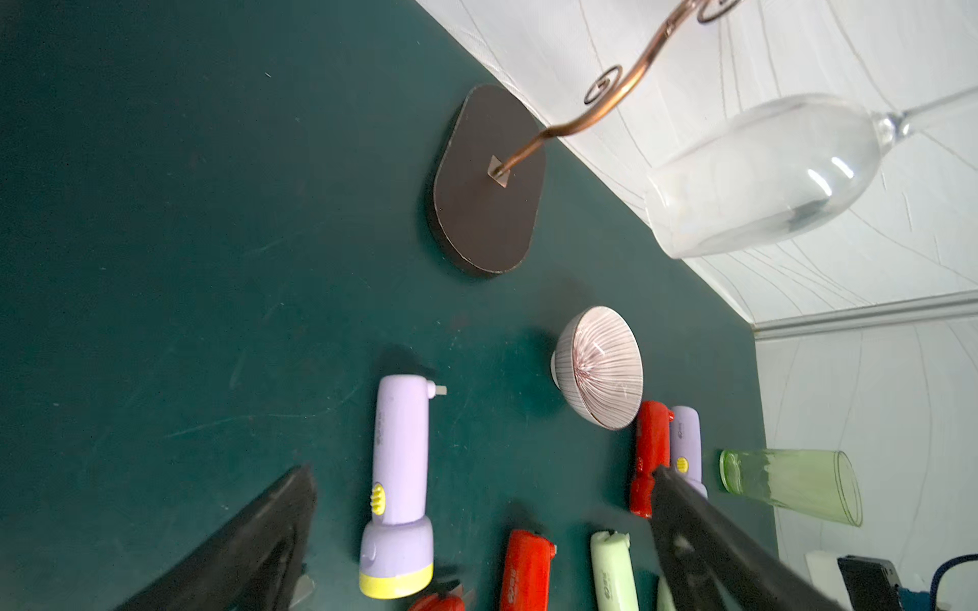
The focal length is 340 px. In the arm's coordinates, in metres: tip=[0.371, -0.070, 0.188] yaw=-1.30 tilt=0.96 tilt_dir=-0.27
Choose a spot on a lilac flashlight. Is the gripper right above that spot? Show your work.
Lilac flashlight: pixel (399, 477)
Where the gripper would land: (329, 446)
Offset right in the image ≈ 0.037 m
Offset up in the image ≈ -0.017 m
Image right, in the arm's axes = (cos(yaw), sin(yaw)) = (cos(-1.30), sin(-1.30)) = (0.267, -0.964)
Image up, in the arm's axes = (-sin(yaw), cos(yaw)) = (0.964, 0.267)
Move = offset right × image right + offset up × image up = 0.037 × (0.267, -0.964) + (-0.017) × (0.964, 0.267) = (-0.007, -0.040) m
Target = tip + move = (0.371, -0.070) + (-0.007, -0.040) = (0.364, -0.110) m
Distance to move = √((-0.007)² + (-0.040)²) = 0.041 m
Lined up (within 0.02 m)? 0.041 ≥ 0.02, so no
